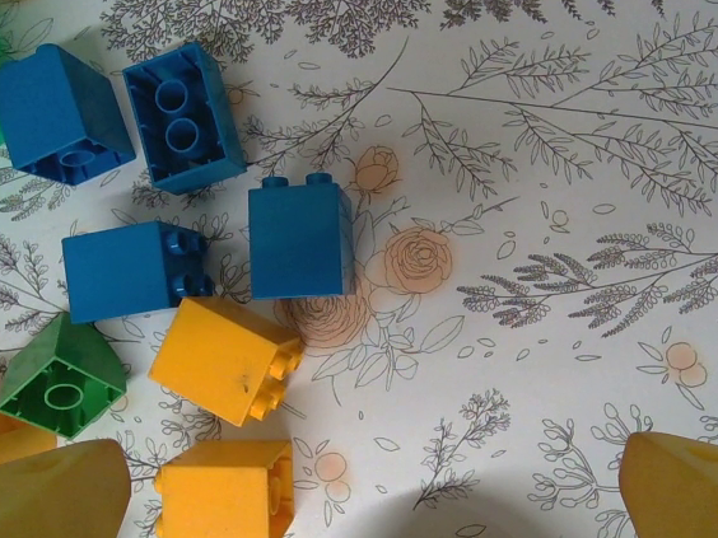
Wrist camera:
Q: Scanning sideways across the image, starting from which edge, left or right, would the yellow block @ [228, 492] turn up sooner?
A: Left.
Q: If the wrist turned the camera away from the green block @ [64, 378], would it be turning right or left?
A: Right.
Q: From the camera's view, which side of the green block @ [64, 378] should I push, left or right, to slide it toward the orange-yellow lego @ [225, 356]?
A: Left.
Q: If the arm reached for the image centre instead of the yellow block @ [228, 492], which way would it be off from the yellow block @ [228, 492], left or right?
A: Right.
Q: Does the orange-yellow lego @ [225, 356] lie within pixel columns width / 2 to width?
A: No.
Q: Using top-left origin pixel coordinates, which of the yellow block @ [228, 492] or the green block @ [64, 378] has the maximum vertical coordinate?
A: The yellow block.
